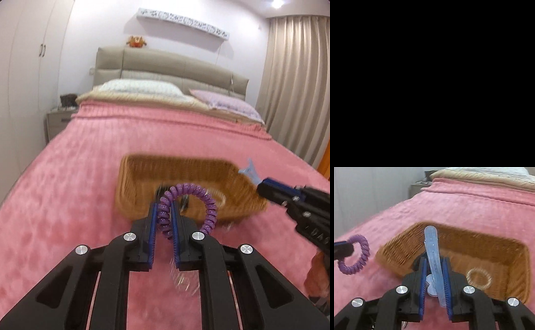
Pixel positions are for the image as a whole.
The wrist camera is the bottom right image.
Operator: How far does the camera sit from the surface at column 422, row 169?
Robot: 188.1 cm
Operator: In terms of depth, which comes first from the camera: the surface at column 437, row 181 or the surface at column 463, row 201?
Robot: The surface at column 463, row 201
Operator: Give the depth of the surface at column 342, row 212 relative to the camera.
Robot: 101.3 cm
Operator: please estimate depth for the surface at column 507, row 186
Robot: 89.8 cm
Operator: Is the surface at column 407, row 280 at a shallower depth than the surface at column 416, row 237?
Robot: Yes
